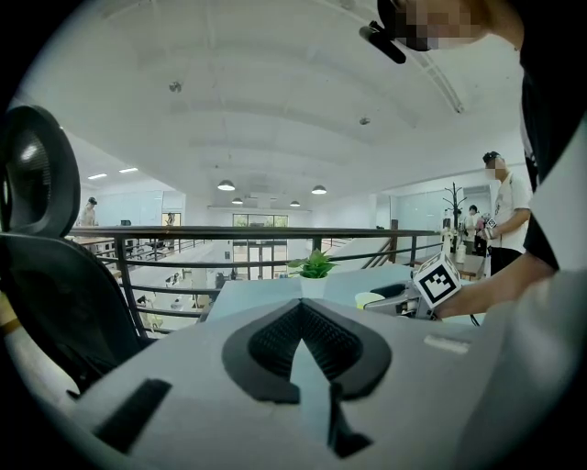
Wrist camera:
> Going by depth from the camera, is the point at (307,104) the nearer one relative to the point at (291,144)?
Yes
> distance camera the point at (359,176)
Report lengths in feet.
15.3 feet
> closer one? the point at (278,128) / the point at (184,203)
The point at (278,128)
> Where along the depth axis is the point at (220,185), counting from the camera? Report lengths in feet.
12.1 feet
